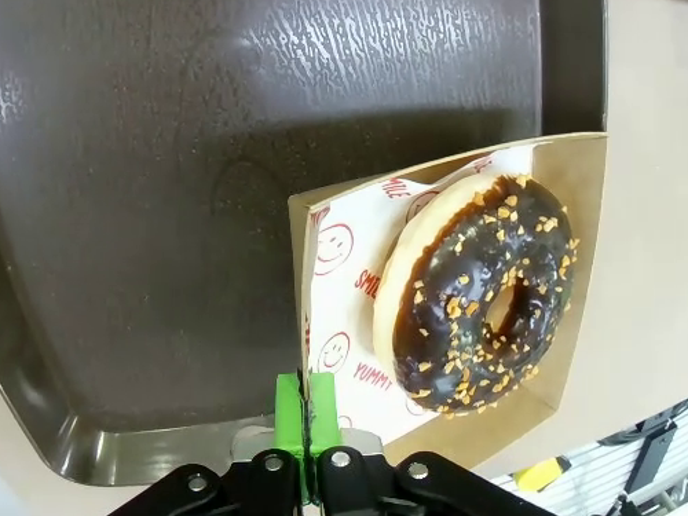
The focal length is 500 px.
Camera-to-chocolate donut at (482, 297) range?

161 millimeters

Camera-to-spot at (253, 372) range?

238 millimeters

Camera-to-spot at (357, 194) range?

143 millimeters

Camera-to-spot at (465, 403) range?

176 millimeters

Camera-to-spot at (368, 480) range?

90 millimeters

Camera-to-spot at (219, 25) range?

166 millimeters

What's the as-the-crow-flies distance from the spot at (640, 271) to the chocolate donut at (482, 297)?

176 millimeters

